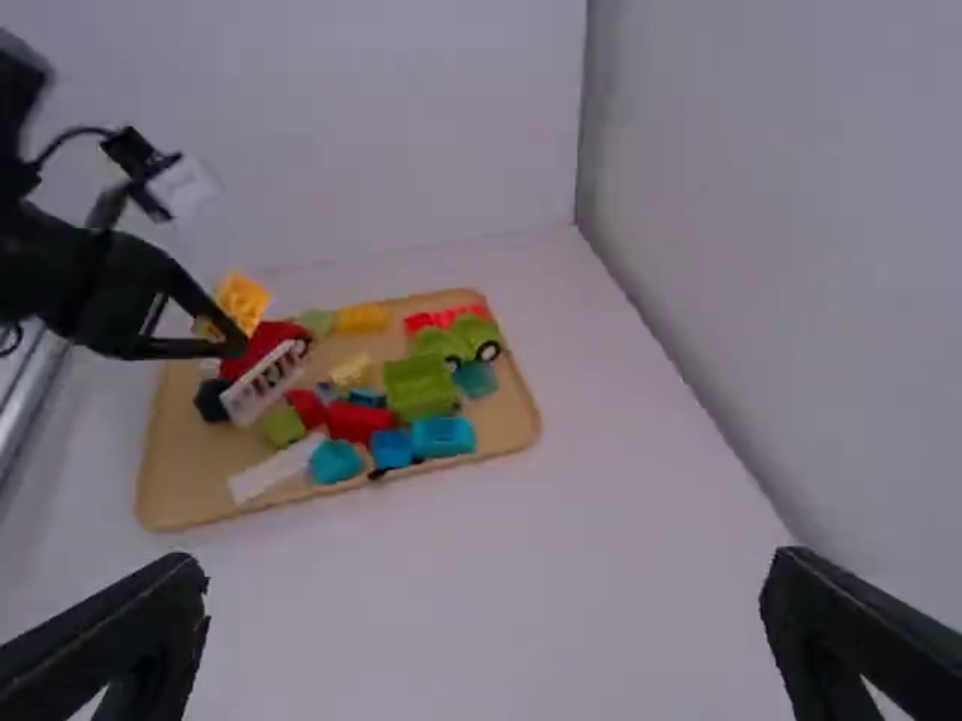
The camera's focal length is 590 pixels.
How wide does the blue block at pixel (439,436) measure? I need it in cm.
Approximately 3.8 cm

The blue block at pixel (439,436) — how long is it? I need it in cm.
Approximately 5.7 cm

